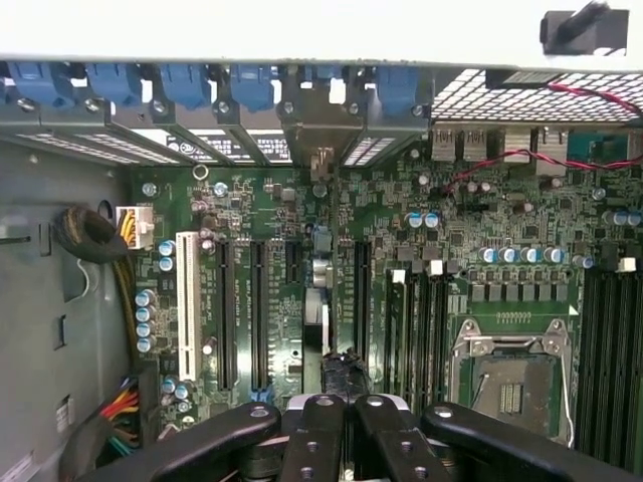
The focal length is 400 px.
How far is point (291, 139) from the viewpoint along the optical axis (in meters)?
0.15

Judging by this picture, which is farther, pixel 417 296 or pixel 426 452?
pixel 417 296

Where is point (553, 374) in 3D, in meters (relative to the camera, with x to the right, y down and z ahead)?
(0.146, 0.081, 0.247)

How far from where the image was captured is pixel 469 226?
23.9 centimetres

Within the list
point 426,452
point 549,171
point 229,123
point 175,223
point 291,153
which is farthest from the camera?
point 175,223

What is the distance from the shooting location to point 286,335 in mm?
240

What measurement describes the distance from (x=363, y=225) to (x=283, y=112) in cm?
12.2

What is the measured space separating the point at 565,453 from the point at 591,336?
19.8 cm

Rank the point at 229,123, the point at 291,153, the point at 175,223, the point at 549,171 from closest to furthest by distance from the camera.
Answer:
the point at 229,123
the point at 291,153
the point at 549,171
the point at 175,223

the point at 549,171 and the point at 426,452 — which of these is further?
the point at 549,171

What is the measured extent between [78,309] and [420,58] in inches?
7.51

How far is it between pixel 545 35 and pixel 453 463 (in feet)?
0.33

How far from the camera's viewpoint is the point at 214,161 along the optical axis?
221 mm

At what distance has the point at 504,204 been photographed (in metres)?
0.24

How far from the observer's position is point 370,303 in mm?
238

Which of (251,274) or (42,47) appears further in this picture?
(251,274)

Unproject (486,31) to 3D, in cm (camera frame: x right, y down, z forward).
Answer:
(3.6, -4.6, 8.4)

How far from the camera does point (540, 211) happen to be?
0.24 metres

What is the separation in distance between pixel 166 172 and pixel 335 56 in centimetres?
17.4

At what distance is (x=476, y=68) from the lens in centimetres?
8.8

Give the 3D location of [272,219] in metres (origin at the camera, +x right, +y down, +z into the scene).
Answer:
(-0.028, -0.016, 0.235)

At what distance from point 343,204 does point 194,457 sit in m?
0.17

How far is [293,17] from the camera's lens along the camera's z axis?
0.08 m
